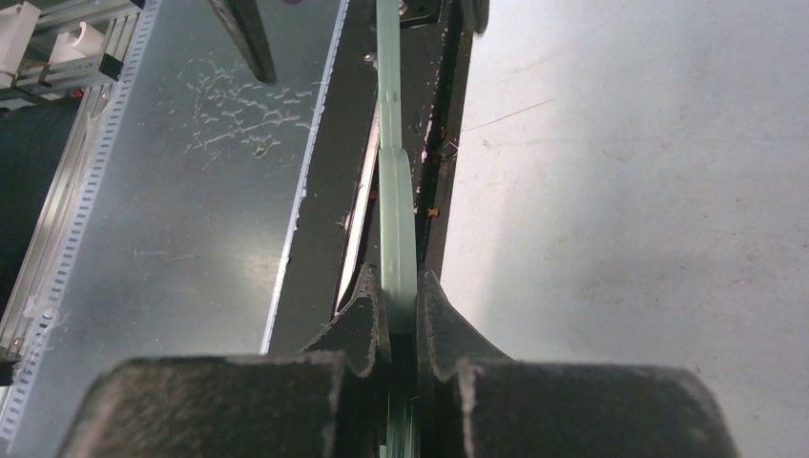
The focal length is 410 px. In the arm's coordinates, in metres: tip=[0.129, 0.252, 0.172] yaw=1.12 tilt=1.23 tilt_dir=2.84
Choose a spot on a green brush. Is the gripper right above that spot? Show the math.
Green brush: at (396, 210)
Going straight down, the gripper lands at: (495, 317)
Offset right in the picture ~ 0.014 m (measured parallel to the ground, though from here the point appears left of the landing spot)
Offset up in the picture ~ 0.011 m
Picture right, in the arm's axes = (cos(yaw), sin(yaw)) = (cos(1.12), sin(1.12)) = (0.436, 0.900)
Picture up, in the arm's axes = (-sin(yaw), cos(yaw)) = (-0.900, 0.436)
Move = offset right * picture right + offset up * picture up = 0.014 * (0.436, 0.900) + 0.011 * (-0.900, 0.436) = (-0.004, 0.017) m
New position = tip + move = (0.129, 0.252) + (-0.004, 0.017) = (0.125, 0.269) m
Distance to move = sqrt((-0.004)**2 + 0.017**2) = 0.017 m
Lined up (within 0.02 m)? 0.017 < 0.02, so yes
